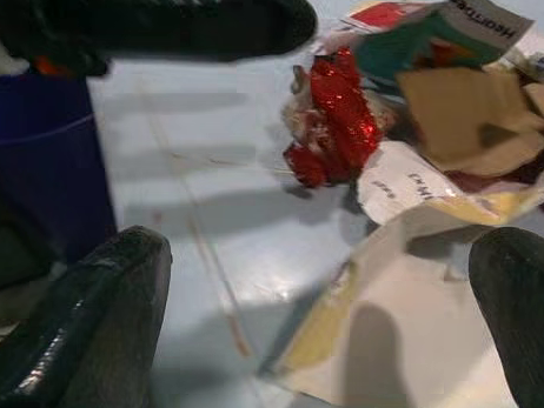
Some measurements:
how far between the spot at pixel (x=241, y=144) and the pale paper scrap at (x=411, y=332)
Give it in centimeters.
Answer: That's roughly 14.6 centimeters.
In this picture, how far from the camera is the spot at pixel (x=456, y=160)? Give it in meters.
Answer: The depth is 0.219 meters.
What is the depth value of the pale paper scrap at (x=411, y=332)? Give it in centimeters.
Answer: Maybe 15.1 centimeters.
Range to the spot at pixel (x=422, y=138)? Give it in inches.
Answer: It's roughly 9.2 inches from the lens.
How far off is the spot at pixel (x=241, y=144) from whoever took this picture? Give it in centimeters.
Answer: It's 26.1 centimeters away.
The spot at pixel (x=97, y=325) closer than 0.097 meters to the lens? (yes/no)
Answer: Yes.
